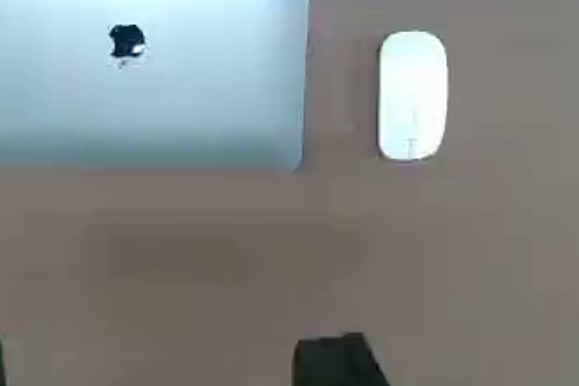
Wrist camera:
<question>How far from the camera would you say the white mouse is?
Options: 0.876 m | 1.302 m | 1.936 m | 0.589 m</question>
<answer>0.589 m</answer>
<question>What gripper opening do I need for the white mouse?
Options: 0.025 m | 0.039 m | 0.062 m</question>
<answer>0.062 m</answer>
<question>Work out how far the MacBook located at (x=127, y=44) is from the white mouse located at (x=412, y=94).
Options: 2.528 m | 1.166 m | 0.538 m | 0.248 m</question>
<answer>0.248 m</answer>
